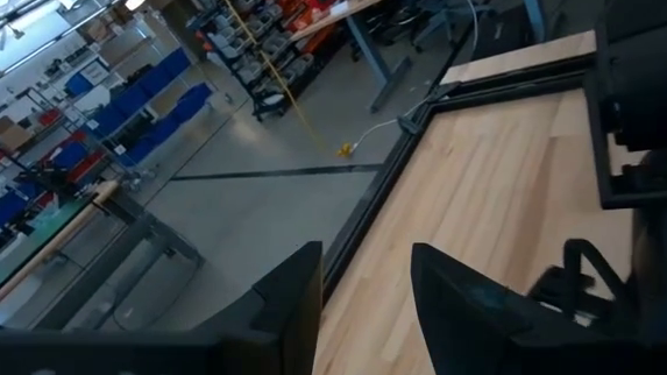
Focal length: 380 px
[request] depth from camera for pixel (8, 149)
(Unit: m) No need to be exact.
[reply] 4.25 meters
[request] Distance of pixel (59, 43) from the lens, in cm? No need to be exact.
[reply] 465 centimeters
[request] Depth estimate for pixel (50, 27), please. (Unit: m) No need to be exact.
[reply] 4.70 meters
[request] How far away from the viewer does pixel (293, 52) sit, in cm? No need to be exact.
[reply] 490 centimeters
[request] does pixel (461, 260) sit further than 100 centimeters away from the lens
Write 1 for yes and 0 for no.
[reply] 0
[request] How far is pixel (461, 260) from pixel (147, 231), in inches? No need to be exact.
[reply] 95 inches
